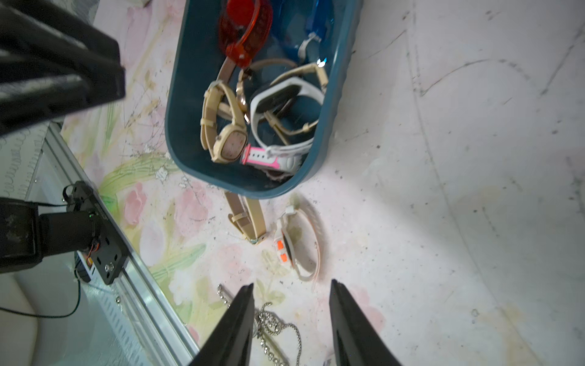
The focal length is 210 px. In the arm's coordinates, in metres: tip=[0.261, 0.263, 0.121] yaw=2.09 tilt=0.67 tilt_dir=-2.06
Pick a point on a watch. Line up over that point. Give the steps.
Watch: at (226, 145)
Going straight down, the gripper lands at: (335, 247)
Offset right in the image ≈ -0.084 m
Offset up in the image ≈ 0.086 m
Image right, in the arm's axes = (cos(yaw), sin(yaw)) = (cos(2.09), sin(2.09)) = (-0.496, 0.868)
Image up, in the arm's axes = (-sin(yaw), cos(yaw)) = (-0.868, -0.496)
Move = offset right * image right + offset up * image up = -0.084 * (-0.496, 0.868) + 0.086 * (-0.868, -0.496) = (-0.033, -0.116) m
Goal = tip + move = (0.261, 0.263) + (-0.033, -0.116) = (0.228, 0.147) m
Length of the move = sqrt((-0.033)^2 + (-0.116)^2) = 0.121 m
Already lined up (within 0.02 m)? 0.121 >= 0.02, so no
